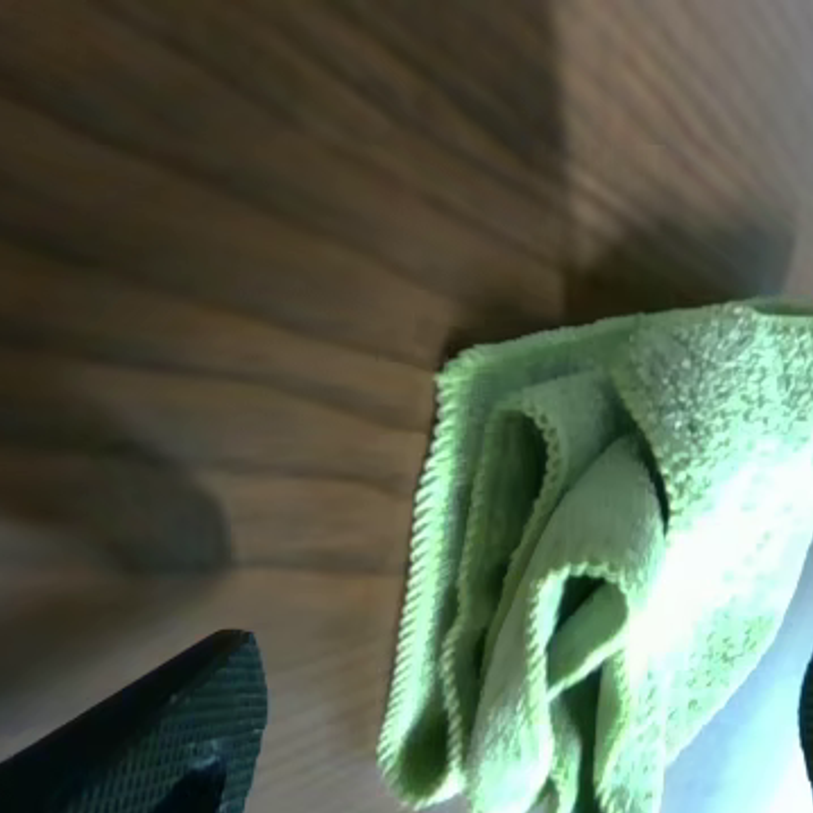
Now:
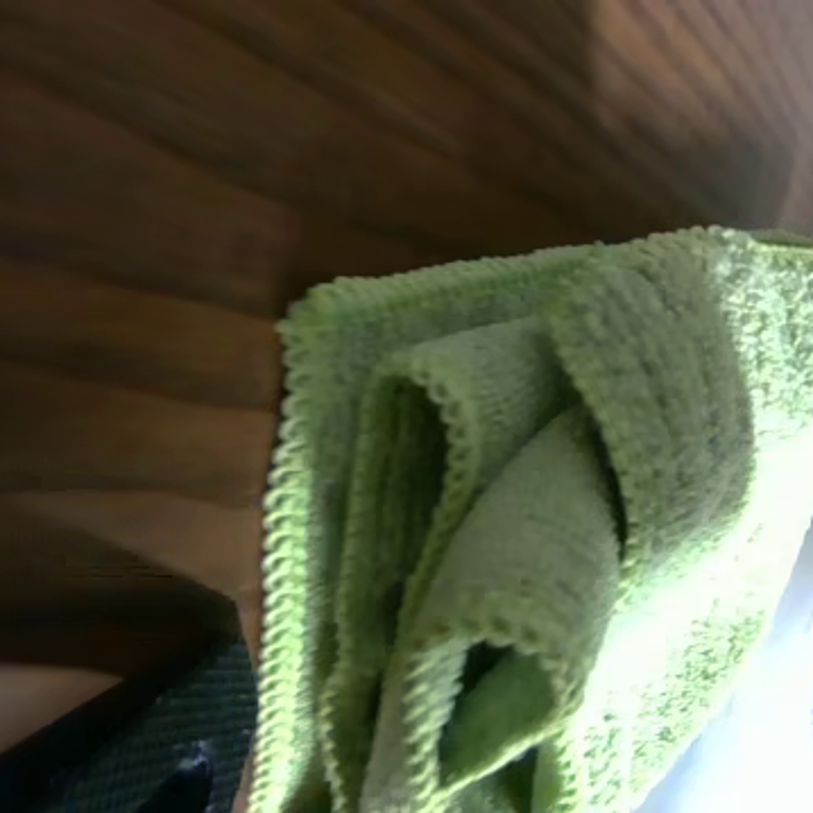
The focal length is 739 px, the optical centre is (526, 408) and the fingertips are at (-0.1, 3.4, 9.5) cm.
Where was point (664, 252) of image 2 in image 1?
[692, 324]
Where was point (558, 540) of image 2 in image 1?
[624, 517]
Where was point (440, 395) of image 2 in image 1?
[542, 422]
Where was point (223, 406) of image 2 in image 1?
[398, 429]
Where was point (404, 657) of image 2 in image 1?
[531, 587]
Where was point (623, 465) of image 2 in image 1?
[665, 471]
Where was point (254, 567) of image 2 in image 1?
[404, 544]
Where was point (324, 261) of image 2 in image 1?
[469, 335]
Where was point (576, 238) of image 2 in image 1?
[625, 311]
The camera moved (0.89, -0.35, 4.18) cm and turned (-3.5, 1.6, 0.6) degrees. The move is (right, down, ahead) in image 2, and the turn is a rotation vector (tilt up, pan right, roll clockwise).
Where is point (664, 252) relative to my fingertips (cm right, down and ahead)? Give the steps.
Match in image 1: (692, 324)
Lens distortion: small
Without the rotation = (692, 324) rotated by (3.5, -1.6, -0.6) degrees = (671, 277)
Parallax in y = 277 - 252 = 25 px
Pixels from centre = 277 - 408 = -131 px
Depth = (focal length * move down - pixels from centre * move ahead) / parallax = (739 * (-0.35) - (-131) * 4.18) / 25 = (-258.65 - (-547.58)) / 25 = 288.93 / 25 = 11.6 cm
Right of the camera = (x - centre x) * depth / focal length = (664 - 526) * 11.6 / 739 = 2.2 cm
Down from the camera = (y - centre y) * depth / focal length = (252 - 408) * 11.6 / 739 = -2.4 cm
From the fingertips = (right, down, depth) - fingertips = (2.2, -2.4, 11.6) - (-0.1, 3.4, 9.5) = (2.3, -5.8, 2.1) cm
Between the fingers? no
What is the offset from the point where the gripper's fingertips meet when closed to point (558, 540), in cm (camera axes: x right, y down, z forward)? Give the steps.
Match in image 1: (624, 517)
Lens distortion: small
Without the rotation = (624, 517) rotated by (3.5, -1.6, -0.6) degrees = (603, 470)
Parallax in y = 470 - 540 = -70 px
Pixels from centre = 470 - 408 = 62 px
Depth = (focal length * move down - pixels from centre * move ahead) / parallax = (739 * (-0.35) - 62 * 4.18) / (-70) = (-258.65 - 259.16) / (-70) = -517.81 / (-70) = 7.4 cm
Right of the camera = (x - centre x) * depth / focal length = (558 - 526) * 7.4 / 739 = 0.3 cm
Down from the camera = (y - centre y) * depth / focal length = (540 - 408) * 7.4 / 739 = 1.3 cm
From the fingertips = (right, down, depth) - fingertips = (0.3, 1.3, 7.4) - (-0.1, 3.4, 9.5) = (0.4, -2.1, -2.1) cm
Between the fingers? no
